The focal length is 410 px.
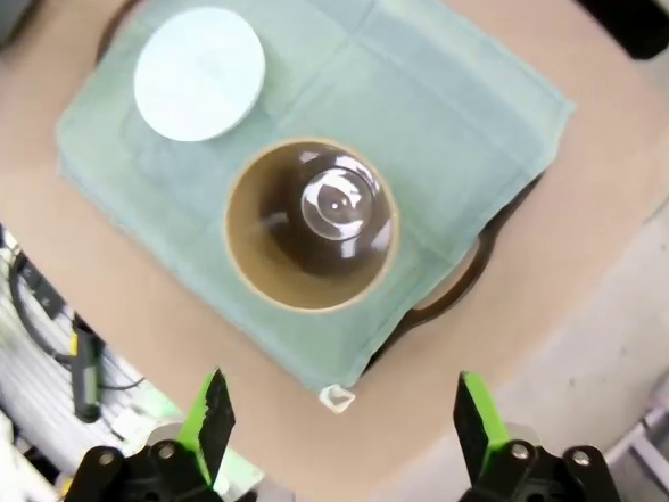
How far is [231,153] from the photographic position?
351 millimetres

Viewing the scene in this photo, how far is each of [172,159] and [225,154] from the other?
5.4 cm

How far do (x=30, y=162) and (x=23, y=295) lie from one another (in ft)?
1.088

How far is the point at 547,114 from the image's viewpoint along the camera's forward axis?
1.034 feet

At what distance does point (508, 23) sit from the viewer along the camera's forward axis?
31.2 centimetres

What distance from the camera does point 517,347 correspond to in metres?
0.366

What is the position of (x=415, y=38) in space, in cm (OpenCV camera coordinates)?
(6.7, -17.6, 30.6)

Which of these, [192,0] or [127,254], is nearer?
[192,0]

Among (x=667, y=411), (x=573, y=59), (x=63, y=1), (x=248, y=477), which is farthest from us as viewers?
(x=667, y=411)

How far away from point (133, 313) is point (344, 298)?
295 millimetres

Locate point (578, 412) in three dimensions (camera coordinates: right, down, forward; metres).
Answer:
(0.942, 0.616, 1.313)

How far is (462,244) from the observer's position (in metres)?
0.339

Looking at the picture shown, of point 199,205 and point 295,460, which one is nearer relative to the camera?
point 199,205

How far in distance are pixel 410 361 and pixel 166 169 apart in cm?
29.3

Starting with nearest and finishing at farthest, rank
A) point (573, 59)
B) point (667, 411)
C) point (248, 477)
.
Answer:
1. point (573, 59)
2. point (248, 477)
3. point (667, 411)

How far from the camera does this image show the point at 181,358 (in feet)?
1.335

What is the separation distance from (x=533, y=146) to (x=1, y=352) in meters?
0.937

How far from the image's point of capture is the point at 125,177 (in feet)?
1.174

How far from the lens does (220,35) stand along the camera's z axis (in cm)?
28.9

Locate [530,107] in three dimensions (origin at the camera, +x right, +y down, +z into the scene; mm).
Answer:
(166, -123, 310)

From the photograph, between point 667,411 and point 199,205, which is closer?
point 199,205

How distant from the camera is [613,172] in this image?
1.062 feet

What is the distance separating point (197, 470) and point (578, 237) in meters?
0.370
